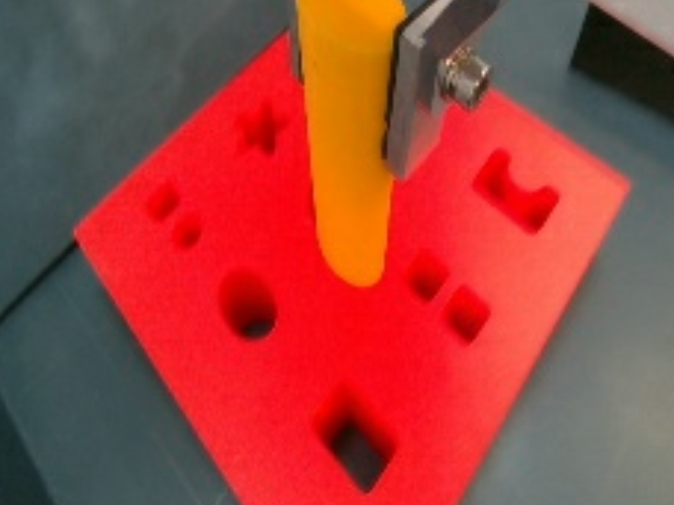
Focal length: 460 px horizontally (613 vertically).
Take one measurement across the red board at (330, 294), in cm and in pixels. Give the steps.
Physical size ≈ 23.8 cm
Opposite edges: (127, 180), (513, 398)
Size in pixels = √((513 − 127)² + (398 − 180)²) = 443 px
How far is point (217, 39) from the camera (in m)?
0.382
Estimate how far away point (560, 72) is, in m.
0.371
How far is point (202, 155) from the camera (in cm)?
29.5
